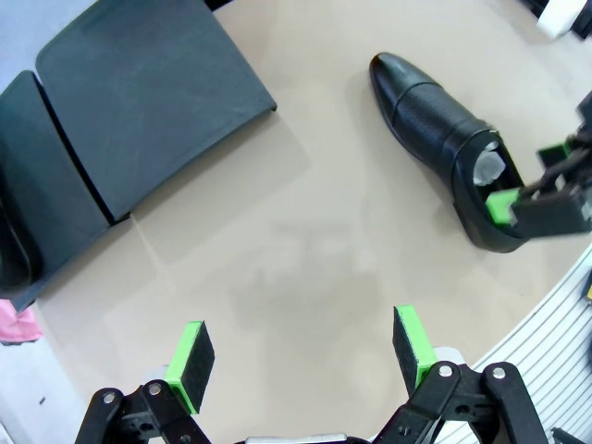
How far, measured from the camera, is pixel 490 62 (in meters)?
0.386

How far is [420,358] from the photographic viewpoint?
0.100m

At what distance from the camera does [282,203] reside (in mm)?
386

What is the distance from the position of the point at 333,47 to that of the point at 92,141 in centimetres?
31.8

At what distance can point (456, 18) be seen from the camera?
39.2 cm

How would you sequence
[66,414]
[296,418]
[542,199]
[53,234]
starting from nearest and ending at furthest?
[542,199], [53,234], [296,418], [66,414]

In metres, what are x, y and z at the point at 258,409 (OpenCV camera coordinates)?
(-0.047, 0.225, 0.371)

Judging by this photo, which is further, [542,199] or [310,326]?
[310,326]

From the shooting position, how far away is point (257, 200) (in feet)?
1.270

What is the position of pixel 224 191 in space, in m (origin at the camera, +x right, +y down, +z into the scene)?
(-0.085, -0.041, 0.389)

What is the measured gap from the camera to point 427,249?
0.375 metres

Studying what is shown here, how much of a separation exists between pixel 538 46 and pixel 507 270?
370mm

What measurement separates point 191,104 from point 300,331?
0.279 metres

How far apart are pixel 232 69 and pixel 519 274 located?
1.393ft

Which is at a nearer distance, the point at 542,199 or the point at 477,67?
the point at 542,199

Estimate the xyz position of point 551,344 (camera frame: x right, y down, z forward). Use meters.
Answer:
(0.462, 0.213, 0.455)

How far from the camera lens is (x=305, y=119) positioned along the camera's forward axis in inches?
15.39

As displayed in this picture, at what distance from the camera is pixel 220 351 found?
1.240ft

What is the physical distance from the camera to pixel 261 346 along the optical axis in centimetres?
37.6

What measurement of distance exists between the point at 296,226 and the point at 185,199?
13.8cm

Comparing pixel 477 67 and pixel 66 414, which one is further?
pixel 66 414

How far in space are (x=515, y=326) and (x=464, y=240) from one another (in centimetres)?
14.4

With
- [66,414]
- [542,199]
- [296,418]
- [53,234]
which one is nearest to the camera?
[542,199]
